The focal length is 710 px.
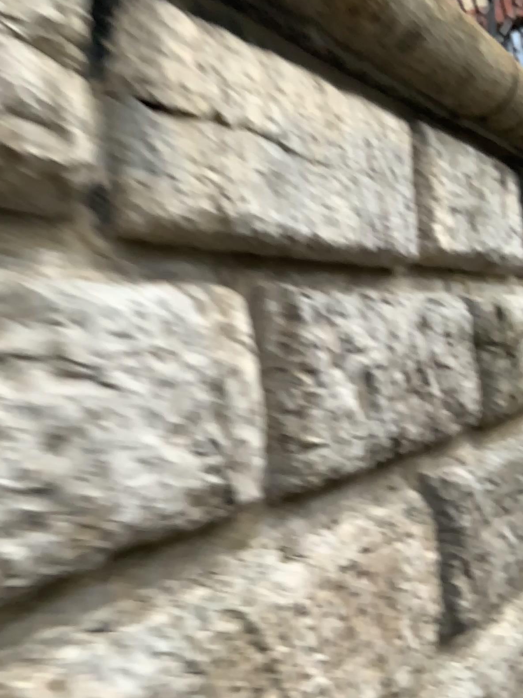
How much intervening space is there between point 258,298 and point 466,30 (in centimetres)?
89

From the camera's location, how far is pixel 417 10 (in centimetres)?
138

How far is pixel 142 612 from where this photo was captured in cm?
92

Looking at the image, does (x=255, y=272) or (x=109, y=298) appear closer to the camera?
(x=109, y=298)

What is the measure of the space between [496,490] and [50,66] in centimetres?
164

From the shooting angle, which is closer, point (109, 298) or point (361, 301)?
point (109, 298)

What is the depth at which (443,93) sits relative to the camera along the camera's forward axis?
1.77m

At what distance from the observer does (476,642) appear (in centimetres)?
172

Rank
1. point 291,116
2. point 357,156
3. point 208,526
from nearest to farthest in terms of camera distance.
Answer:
point 208,526, point 291,116, point 357,156

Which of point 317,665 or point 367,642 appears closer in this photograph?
point 317,665

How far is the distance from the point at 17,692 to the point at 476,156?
181cm

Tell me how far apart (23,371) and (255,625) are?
1.72ft

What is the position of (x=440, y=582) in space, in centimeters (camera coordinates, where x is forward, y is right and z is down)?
(158, 39, 51)

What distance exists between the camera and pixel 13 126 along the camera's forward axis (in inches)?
30.3

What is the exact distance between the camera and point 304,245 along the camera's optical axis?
1.26m

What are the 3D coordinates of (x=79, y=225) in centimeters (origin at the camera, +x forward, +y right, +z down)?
(93, -24, -16)

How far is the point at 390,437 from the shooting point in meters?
1.46

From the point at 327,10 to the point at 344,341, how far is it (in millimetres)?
591

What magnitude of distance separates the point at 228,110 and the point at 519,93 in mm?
1269

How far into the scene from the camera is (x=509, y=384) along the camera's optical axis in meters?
2.11

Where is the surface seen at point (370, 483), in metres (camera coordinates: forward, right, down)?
(1.48, 0.23, 0.28)

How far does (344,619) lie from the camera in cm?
120

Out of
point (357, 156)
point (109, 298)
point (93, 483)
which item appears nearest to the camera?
point (93, 483)
